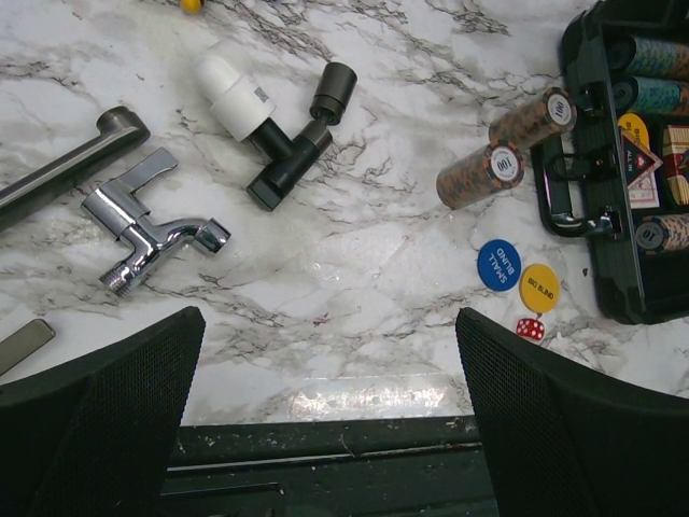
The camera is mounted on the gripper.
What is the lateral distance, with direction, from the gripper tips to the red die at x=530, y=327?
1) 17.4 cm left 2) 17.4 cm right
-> 2) 17.4 cm right
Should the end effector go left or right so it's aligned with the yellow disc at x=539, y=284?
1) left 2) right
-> 2) right
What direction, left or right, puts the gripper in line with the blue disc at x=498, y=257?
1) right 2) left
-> 1) right
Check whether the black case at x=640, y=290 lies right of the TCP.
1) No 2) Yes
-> 2) Yes
